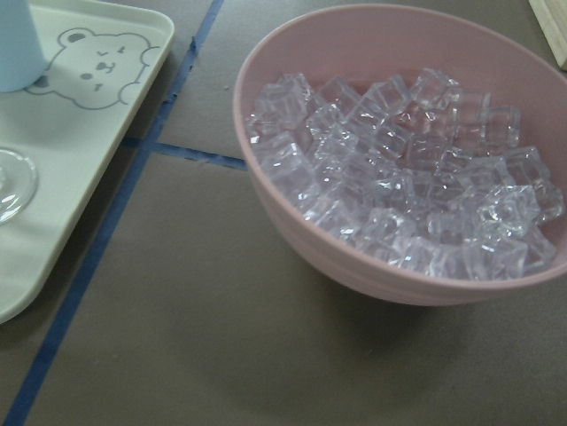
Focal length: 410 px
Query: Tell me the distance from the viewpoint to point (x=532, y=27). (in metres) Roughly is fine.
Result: ~0.45 metres
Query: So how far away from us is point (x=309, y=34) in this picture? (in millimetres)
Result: ~261 millimetres
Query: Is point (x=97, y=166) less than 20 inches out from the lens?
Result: Yes
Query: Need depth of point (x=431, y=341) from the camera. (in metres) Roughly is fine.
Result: ~0.25 metres
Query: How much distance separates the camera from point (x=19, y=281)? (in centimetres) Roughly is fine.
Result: ~25 centimetres
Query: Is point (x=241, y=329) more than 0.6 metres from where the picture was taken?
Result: No
